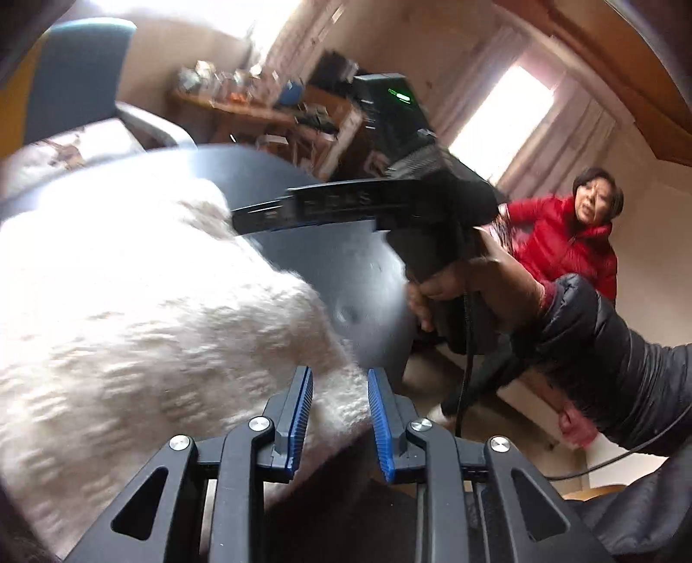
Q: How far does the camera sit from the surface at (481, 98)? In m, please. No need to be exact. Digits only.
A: 1.72
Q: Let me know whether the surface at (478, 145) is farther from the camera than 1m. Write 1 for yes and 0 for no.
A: 1
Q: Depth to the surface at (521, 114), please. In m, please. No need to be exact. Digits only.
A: 1.65
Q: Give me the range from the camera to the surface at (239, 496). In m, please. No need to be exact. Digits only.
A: 0.05
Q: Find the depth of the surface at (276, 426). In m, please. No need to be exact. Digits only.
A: 0.08
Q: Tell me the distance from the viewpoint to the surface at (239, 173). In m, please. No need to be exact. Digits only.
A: 0.40
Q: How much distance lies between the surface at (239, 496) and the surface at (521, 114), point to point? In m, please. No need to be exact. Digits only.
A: 3.02
